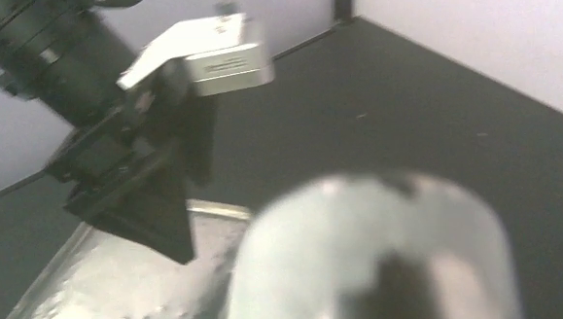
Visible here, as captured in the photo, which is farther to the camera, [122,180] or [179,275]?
[179,275]

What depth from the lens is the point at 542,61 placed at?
52.4cm

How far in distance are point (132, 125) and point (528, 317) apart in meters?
0.34

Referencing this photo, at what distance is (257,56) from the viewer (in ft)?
0.72

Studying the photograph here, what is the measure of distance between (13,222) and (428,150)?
47.3 centimetres

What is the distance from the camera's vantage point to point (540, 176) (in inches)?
17.46

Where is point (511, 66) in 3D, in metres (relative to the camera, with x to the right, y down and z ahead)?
(0.325, -0.131, 0.564)

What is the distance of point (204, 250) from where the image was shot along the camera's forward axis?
0.43 m

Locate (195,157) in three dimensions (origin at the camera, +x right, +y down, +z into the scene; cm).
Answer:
(-6.1, -0.1, 31.2)

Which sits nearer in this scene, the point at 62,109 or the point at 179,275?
the point at 62,109

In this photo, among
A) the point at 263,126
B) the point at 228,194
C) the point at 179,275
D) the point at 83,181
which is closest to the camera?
the point at 83,181

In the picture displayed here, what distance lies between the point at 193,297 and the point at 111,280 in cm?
8.4

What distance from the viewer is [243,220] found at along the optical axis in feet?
1.46

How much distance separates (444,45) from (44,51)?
58.1 centimetres

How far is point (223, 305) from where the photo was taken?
0.38m

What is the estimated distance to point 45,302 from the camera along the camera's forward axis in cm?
40.5

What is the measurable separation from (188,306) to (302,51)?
44.1cm

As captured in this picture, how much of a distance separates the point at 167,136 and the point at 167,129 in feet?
0.04

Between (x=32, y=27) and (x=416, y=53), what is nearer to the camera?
(x=32, y=27)

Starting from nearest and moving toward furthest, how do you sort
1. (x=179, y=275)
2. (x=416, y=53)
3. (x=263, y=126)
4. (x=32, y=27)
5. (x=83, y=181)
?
(x=32, y=27) → (x=83, y=181) → (x=179, y=275) → (x=263, y=126) → (x=416, y=53)

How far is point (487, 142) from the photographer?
0.49m

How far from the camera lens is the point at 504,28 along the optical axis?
21.51 inches

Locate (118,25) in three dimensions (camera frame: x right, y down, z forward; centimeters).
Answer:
(-20.9, -17.2, 57.4)
